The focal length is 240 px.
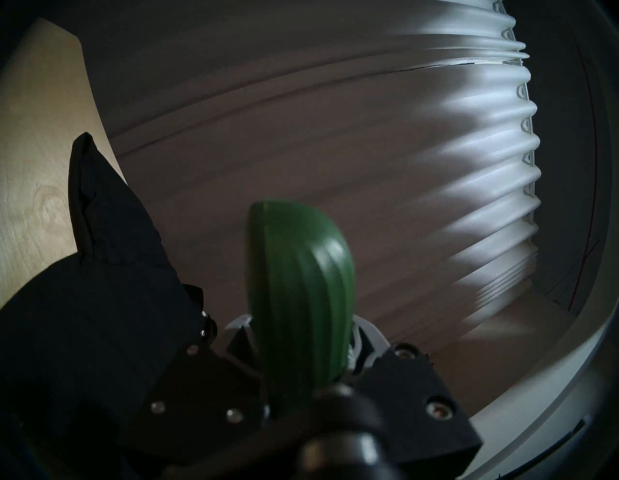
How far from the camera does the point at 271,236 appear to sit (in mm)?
69

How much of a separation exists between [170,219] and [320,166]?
2.224 feet

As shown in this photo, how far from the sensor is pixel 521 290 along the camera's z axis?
1.762 meters

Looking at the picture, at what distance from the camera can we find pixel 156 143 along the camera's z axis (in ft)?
2.651

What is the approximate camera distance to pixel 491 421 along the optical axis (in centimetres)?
77.1

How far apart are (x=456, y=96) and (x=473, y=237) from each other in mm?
849

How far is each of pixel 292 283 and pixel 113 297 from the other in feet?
0.873

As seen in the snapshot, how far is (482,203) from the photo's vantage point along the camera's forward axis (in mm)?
1342

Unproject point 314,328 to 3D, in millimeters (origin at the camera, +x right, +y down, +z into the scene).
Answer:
(3, 27, 69)

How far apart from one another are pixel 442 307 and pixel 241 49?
5.801 ft

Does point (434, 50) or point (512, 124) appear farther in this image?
point (512, 124)

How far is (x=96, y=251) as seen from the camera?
21.9 cm

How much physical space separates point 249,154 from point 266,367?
959 mm

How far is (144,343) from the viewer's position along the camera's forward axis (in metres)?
0.250

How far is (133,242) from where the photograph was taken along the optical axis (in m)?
0.303

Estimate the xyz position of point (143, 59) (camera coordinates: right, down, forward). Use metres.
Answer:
(-0.580, -0.640, 0.686)

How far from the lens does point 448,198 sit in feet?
4.166

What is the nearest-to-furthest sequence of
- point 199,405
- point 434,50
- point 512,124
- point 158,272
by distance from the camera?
point 199,405 < point 158,272 < point 434,50 < point 512,124

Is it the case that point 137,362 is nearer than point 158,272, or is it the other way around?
point 137,362

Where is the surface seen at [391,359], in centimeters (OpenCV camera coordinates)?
(2.9, 4.1, 7.6)

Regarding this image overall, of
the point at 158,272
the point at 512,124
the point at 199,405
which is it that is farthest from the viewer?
the point at 512,124

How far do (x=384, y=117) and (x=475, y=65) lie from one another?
2.247ft

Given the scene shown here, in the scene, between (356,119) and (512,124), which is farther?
(512,124)
